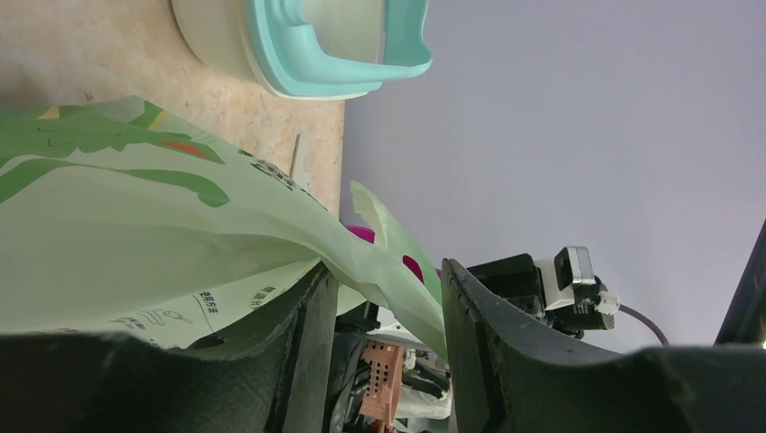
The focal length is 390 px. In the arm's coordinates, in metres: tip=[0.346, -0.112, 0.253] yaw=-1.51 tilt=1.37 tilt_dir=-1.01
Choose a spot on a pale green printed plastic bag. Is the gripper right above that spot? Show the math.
Pale green printed plastic bag: at (163, 232)
Going straight down, the gripper lands at: (269, 252)
Offset right in the picture ≈ -0.007 m
Offset up in the picture ≈ 0.007 m
Picture right, in the arm's axes = (cos(yaw), sin(yaw)) = (cos(-1.51), sin(-1.51)) = (0.061, -0.998)
Picture up, in the arm's axes = (-sin(yaw), cos(yaw)) = (0.998, 0.061)
Move = offset right × picture right + offset up × picture up = -0.007 × (0.061, -0.998) + 0.007 × (0.998, 0.061) = (0.007, 0.007) m
New position = tip + move = (0.346, -0.112) + (0.007, 0.007) = (0.353, -0.105) m
Length of the move = √(0.007² + 0.007²) = 0.010 m
Lined up (within 0.02 m)? 0.010 < 0.02, so yes
